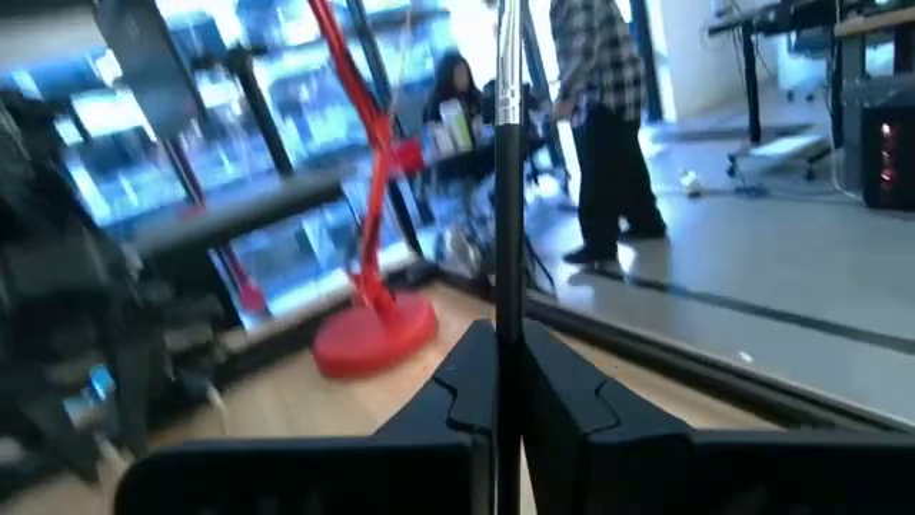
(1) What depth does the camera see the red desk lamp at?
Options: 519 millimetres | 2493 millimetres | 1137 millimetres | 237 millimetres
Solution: 519 millimetres
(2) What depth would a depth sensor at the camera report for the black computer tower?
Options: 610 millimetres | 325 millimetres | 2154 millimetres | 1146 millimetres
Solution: 2154 millimetres
